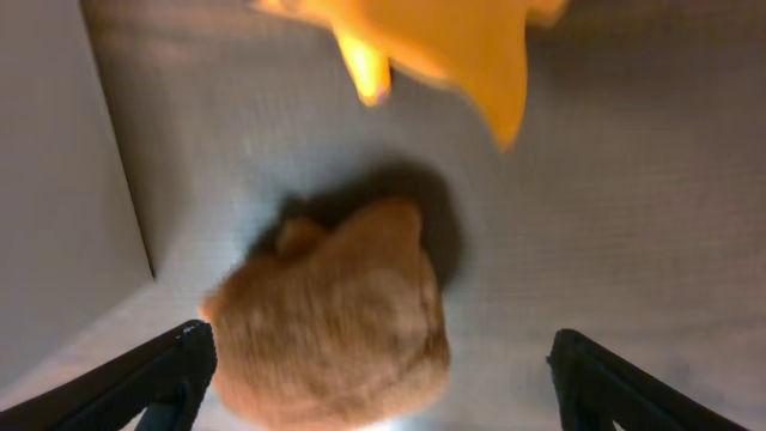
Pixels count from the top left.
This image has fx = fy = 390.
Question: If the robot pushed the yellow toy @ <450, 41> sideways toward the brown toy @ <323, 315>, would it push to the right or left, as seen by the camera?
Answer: Left.

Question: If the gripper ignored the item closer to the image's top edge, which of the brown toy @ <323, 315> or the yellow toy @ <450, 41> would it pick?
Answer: The brown toy.

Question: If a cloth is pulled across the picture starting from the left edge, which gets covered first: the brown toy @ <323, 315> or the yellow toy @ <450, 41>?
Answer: The brown toy.

